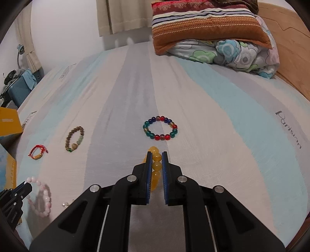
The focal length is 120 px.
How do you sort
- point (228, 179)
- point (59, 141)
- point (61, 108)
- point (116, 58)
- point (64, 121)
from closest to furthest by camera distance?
1. point (228, 179)
2. point (59, 141)
3. point (64, 121)
4. point (61, 108)
5. point (116, 58)

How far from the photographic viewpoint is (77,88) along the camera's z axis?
1.438 feet

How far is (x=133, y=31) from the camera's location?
2.547ft

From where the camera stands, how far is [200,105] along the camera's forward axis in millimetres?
274

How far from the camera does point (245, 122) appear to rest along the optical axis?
8.82 inches

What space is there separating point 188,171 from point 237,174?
8.4cm

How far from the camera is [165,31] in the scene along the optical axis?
0.49m

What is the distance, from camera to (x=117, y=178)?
16.6cm

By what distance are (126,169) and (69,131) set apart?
0.633ft

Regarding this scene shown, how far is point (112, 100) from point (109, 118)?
0.08m

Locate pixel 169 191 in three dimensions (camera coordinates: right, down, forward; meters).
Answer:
(0.007, 0.041, 0.067)

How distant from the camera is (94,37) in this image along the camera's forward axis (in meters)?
0.72

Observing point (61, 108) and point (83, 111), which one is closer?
point (83, 111)

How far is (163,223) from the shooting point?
0.389ft

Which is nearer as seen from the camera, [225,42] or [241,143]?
[241,143]

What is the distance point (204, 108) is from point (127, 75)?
0.34 metres

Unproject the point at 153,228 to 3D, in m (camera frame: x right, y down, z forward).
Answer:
(-0.007, 0.133, 0.114)
